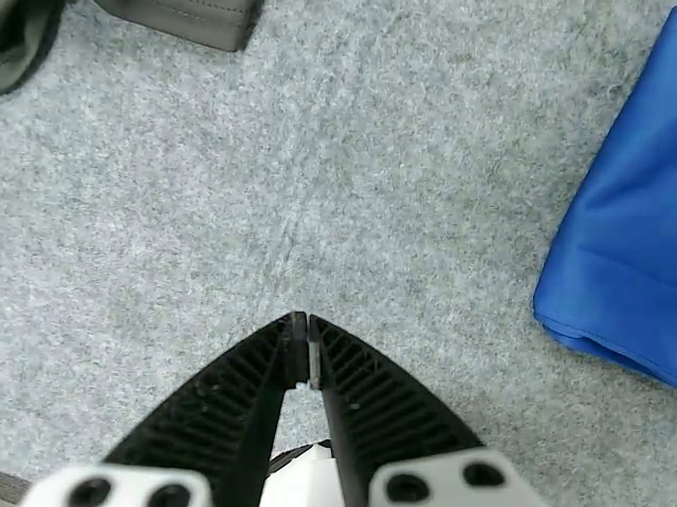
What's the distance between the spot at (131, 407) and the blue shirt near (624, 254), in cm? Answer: about 27.3 cm
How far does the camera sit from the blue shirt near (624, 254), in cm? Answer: about 23.4 cm
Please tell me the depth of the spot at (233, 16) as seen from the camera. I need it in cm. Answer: about 21.6 cm
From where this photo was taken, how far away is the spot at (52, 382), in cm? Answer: about 27.4 cm
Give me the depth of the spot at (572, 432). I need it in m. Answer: about 0.268 m
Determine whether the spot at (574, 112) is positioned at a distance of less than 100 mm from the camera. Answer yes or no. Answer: no
